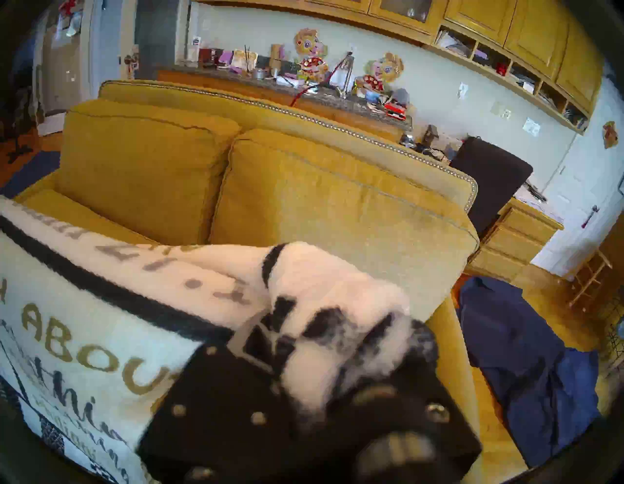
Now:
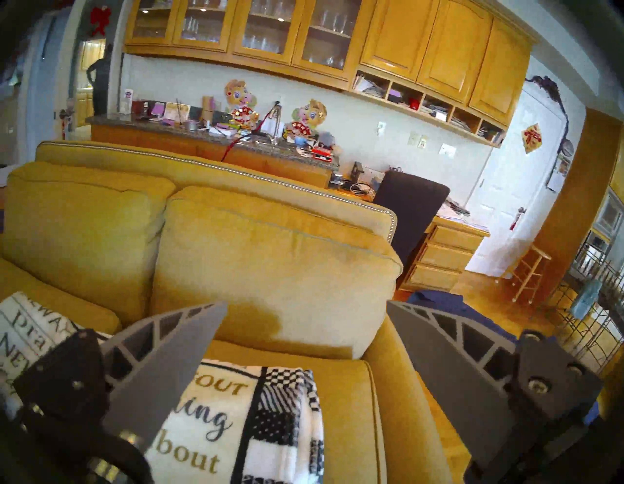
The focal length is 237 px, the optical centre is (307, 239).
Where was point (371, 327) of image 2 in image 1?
[432, 302]
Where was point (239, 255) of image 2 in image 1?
[301, 204]
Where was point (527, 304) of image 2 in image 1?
[582, 312]
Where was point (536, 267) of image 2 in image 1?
[597, 274]
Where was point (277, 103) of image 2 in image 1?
[349, 53]
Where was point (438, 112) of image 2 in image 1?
[526, 83]
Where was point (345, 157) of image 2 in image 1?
[419, 119]
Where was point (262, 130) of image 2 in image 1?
[331, 82]
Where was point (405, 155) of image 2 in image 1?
[486, 125]
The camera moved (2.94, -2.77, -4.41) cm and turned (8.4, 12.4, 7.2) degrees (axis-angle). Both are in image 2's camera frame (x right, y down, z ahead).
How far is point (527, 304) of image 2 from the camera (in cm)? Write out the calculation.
Match in image 1: (582, 312)
Lens distortion: too large to triangulate
Depth by eye ≈ 232.4 cm
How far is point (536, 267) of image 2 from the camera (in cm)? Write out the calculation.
Match in image 1: (597, 274)
Lens distortion: too large to triangulate
Depth by eye ≈ 228.7 cm
